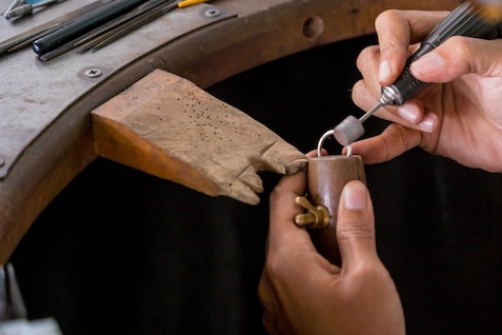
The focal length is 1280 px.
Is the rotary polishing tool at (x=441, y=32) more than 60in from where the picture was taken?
no

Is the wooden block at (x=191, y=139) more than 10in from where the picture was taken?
yes

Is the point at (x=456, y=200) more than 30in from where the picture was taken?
yes

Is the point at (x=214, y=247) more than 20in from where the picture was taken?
yes

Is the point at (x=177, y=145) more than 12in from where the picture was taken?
yes

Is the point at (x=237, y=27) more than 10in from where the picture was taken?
yes

